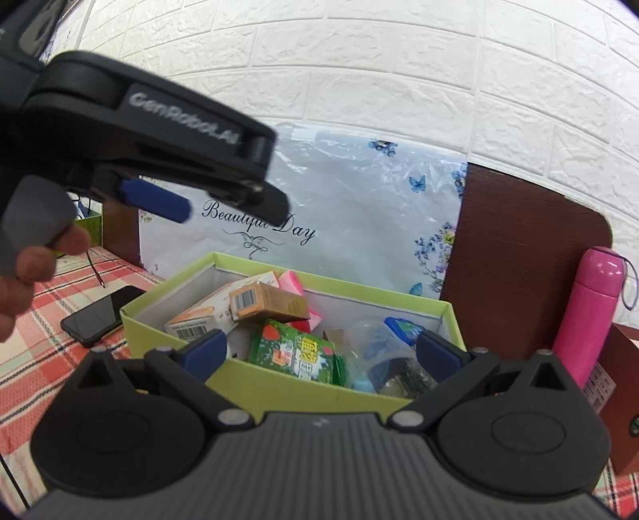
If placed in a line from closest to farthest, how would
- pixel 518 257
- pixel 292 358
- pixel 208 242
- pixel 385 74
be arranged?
pixel 292 358, pixel 518 257, pixel 385 74, pixel 208 242

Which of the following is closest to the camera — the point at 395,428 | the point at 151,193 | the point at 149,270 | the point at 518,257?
the point at 395,428

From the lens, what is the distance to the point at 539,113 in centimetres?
24.1

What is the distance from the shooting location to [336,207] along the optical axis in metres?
0.330

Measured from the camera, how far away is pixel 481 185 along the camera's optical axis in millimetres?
273

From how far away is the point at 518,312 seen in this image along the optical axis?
28.1cm

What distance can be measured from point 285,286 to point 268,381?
13.6 centimetres

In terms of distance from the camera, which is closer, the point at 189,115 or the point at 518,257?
the point at 189,115

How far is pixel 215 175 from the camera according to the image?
0.291ft

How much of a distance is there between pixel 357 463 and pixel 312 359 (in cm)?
17.9

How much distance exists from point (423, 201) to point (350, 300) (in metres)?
0.131

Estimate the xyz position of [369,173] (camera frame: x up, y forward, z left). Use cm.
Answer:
(9.1, 30.9, -5.3)

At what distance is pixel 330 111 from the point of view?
0.329 metres

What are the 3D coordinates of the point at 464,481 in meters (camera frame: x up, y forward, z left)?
(-0.039, 0.036, -0.025)

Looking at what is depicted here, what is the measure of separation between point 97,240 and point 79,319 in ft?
1.094

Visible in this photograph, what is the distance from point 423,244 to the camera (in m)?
0.306

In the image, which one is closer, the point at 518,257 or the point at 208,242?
the point at 518,257

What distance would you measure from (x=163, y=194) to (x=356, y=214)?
20.5 cm

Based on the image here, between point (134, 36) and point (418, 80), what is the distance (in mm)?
594

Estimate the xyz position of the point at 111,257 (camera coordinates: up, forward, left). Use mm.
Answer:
(3, 489, 417)

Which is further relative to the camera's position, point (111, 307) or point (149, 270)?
point (149, 270)

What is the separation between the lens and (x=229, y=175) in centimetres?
8.7

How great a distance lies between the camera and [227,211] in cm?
38.1
